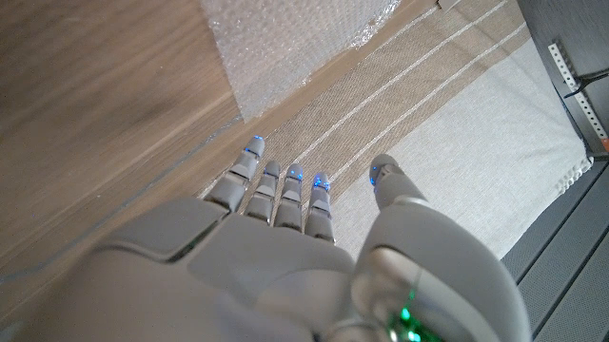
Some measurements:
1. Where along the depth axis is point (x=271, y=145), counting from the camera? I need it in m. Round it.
0.60m
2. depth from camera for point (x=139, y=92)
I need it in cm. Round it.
15cm
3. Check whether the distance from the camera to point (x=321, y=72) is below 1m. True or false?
true
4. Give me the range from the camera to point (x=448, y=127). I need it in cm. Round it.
73cm
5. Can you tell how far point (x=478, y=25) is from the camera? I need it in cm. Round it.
76cm
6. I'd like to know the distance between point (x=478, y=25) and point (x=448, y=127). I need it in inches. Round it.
15in
